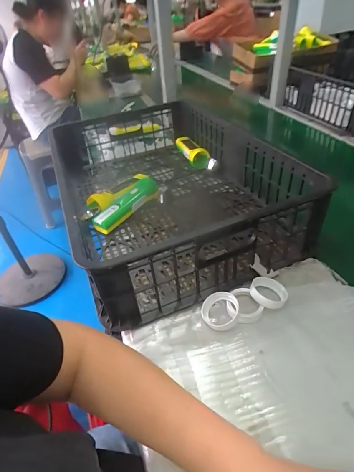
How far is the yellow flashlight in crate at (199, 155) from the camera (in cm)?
79.3
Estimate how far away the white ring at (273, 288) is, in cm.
43.1
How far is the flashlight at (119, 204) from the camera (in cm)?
63.3
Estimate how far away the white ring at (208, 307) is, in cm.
41.6
